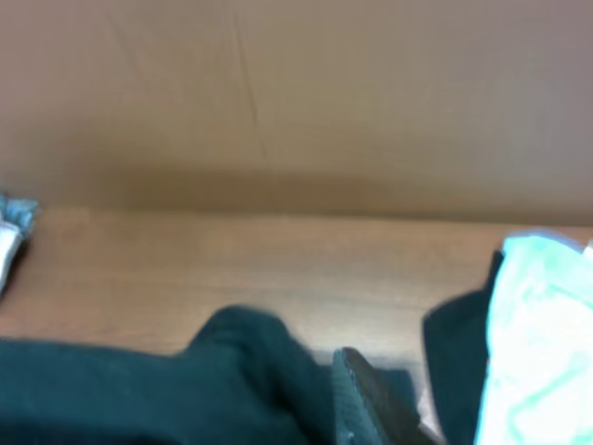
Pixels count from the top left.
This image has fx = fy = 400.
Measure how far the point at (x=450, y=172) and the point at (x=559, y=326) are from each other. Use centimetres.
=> About 26.6 cm
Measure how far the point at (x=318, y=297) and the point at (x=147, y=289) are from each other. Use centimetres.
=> About 30.3 cm
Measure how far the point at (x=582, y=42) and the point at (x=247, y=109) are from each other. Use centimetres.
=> About 38.5 cm
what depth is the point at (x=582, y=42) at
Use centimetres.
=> About 41.6 cm
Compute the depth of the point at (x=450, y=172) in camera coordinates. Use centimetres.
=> About 61.5 cm
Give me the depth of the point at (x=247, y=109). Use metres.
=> About 0.544 m
